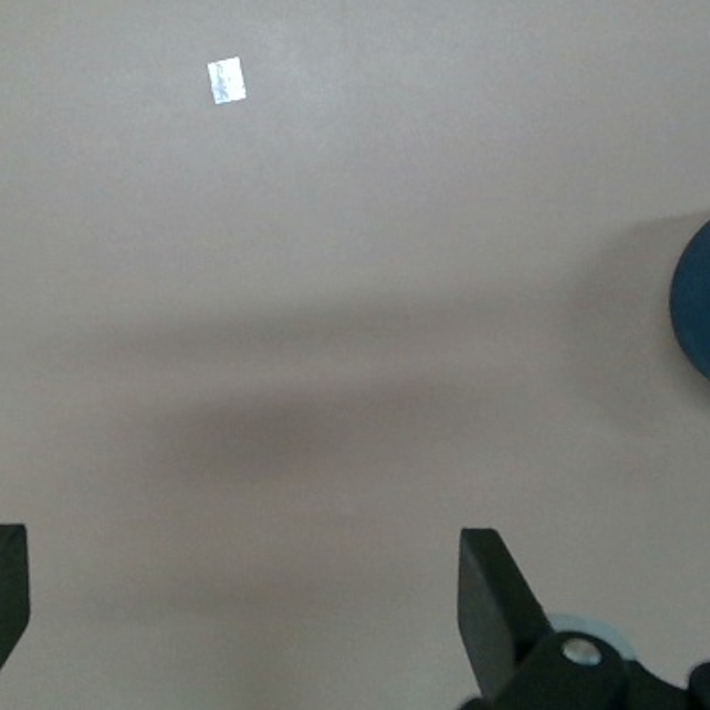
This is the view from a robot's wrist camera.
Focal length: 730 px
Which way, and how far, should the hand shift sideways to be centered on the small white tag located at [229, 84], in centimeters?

left by 3.8 centimeters

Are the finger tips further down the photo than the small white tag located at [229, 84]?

yes

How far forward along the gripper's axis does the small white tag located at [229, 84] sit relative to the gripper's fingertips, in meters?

0.396 meters

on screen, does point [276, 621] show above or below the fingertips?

below

